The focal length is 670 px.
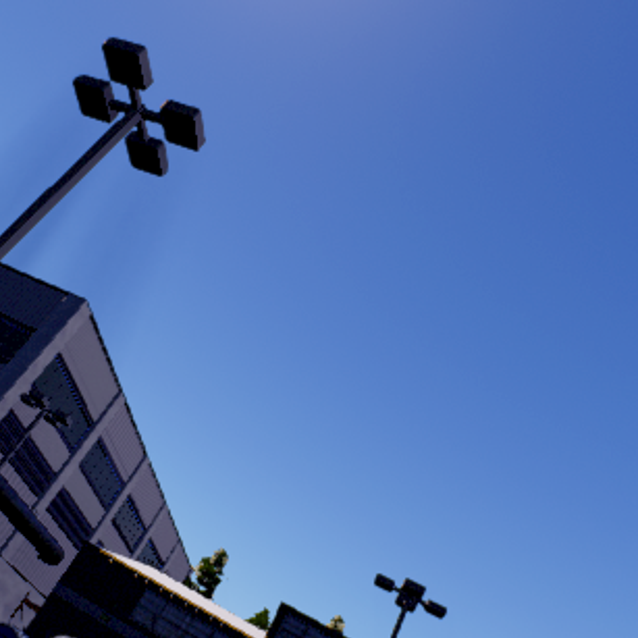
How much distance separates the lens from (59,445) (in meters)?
31.8

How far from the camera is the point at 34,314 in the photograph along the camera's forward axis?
28.9 m

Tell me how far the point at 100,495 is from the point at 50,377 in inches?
464

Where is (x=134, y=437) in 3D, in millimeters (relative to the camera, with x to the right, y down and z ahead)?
(-11447, 7263, 39573)

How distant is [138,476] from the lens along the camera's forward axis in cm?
4178

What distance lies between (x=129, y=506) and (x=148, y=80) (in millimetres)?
37845

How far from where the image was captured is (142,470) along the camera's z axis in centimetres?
4205

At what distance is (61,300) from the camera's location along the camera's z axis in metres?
29.4

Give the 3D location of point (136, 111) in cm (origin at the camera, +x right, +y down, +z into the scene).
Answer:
(-309, -345, 1080)

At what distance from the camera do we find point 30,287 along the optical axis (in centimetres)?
2981

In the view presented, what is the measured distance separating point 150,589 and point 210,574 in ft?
92.3

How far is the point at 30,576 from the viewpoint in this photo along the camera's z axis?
111 feet

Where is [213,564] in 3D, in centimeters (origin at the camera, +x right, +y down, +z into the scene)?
(-970, 2183, 5843)

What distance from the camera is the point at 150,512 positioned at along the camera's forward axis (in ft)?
153

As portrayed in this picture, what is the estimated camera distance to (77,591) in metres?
30.8

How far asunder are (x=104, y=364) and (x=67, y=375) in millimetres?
3041

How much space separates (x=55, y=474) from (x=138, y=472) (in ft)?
31.0
